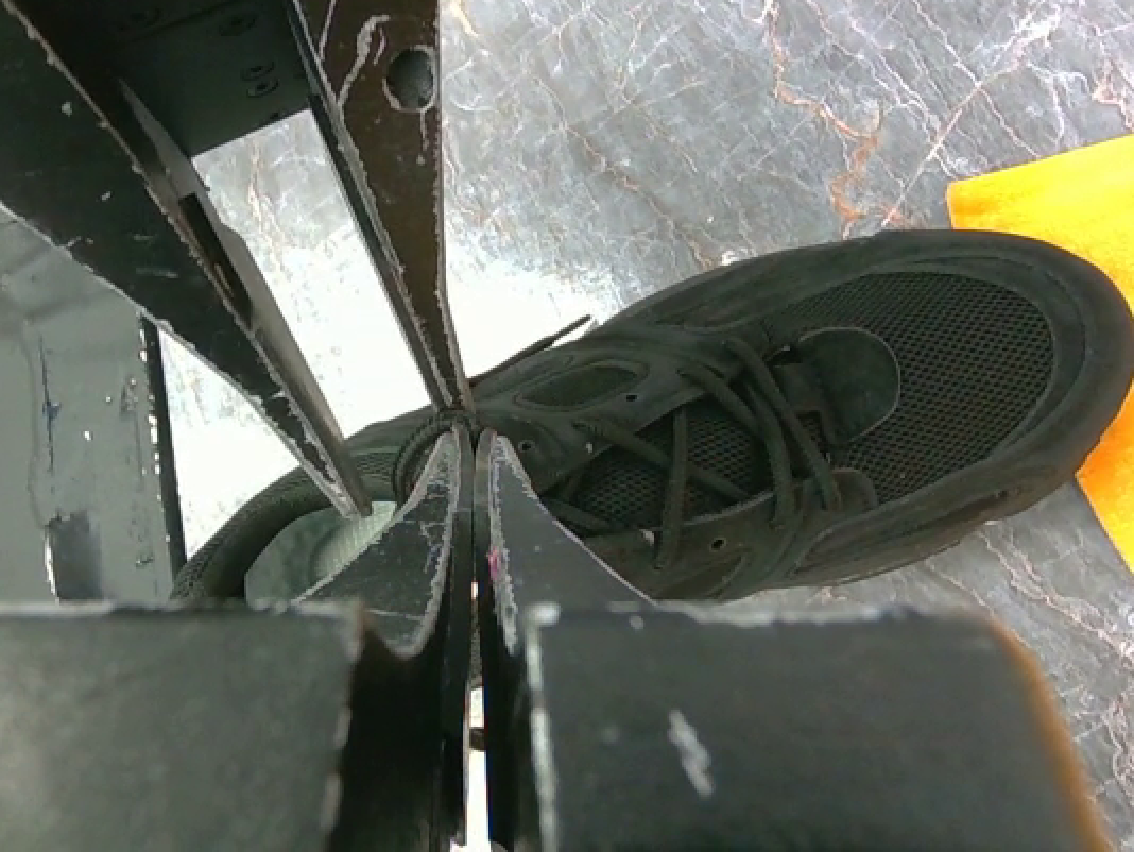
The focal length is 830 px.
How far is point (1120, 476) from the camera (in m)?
0.240
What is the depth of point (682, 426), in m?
0.205
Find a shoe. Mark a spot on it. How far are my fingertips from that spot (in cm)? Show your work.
Where the fingertips would meet: pixel (478, 460), depth: about 14.9 cm
Shoe: pixel (812, 415), depth: about 20.9 cm
Ahead = object depth - fingertip depth = 20.9 - 14.9 = 6.0 cm
Right of the fingertips: about 8.3 cm
Down from the fingertips: about -0.3 cm
Total distance = sqrt(ahead^2 + right^2 + down^2) = sqrt(6.0^2 + 8.3^2 + (-0.3)^2) = 10.2 cm
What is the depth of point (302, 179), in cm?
37.2
